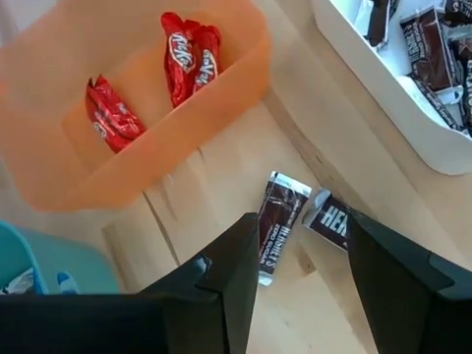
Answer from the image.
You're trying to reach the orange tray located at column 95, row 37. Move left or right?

It's left for the orange tray located at column 95, row 37.

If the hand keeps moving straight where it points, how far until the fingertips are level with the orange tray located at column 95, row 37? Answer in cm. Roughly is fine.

17 cm along the approach axis.

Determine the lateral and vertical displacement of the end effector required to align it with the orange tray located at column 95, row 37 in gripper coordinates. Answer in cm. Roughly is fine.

You'd move 15 cm left and 7 cm up.

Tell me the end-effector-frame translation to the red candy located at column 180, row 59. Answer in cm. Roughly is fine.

Shift 9 cm left, 5 cm up and 16 cm forward.

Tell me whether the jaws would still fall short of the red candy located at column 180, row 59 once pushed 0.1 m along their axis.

yep

